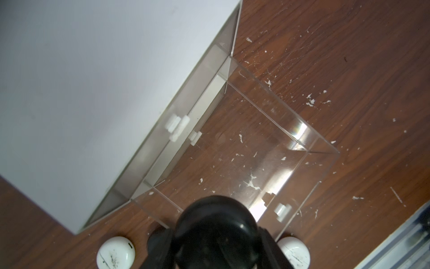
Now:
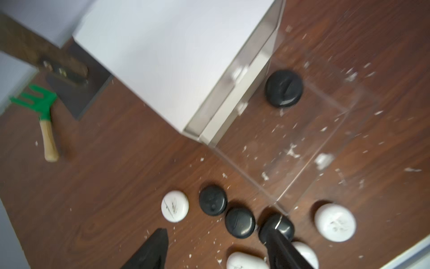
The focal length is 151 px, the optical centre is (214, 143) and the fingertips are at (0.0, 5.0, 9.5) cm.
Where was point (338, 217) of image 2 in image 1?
[295, 254]
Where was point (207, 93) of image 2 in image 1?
[125, 165]
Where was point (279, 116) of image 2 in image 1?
[239, 144]
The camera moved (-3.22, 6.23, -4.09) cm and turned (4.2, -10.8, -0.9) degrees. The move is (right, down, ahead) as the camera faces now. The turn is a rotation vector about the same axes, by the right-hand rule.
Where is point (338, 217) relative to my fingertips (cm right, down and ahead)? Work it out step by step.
Same point in image 1: (295, 254)
Lens distortion: small
With the camera's turn undone = (295, 254) rotated by (-4.2, 10.8, 0.9) degrees = (341, 291)
Shift in y = 291 - 217 = 74 px
Pixels from centre = 291 - 143 = 148 px
Depth = (focal length * move down - pixels from centre * move ahead) / shift = (151 * 6.23 - 148 * (-4.09)) / 74 = (940.73 - (-605.32)) / 74 = 1546.05 / 74 = 20.9 cm
Right of the camera ≈ 17.3 cm
Down from the camera ≈ 9.6 cm
From the fingertips = (right, down, depth) - fingertips = (17.3, 9.6, 20.9) - (0.0, 5.0, 9.5) = (17.3, 4.6, 11.4) cm
If I closed now, would that point be between the fingertips? no
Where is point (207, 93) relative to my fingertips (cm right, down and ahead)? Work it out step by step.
Same point in image 1: (125, 165)
Lens distortion: small
With the camera's turn undone = (125, 165) rotated by (-4.2, 10.8, 0.9) degrees = (159, 173)
Shift in y = 173 - 93 = 80 px
Pixels from centre = 173 - 143 = 30 px
Depth = (focal length * move down - pixels from centre * move ahead) / shift = (151 * 6.23 - 30 * (-4.09)) / 80 = (940.73 - (-122.7)) / 80 = 1063.43 / 80 = 13.3 cm
Right of the camera ≈ -0.6 cm
Down from the camera ≈ -4.1 cm
From the fingertips = (right, down, depth) - fingertips = (-0.6, -4.1, 13.3) - (0.0, 5.0, 9.5) = (-0.6, -9.1, 3.8) cm
If I closed now, would that point be between the fingertips? no
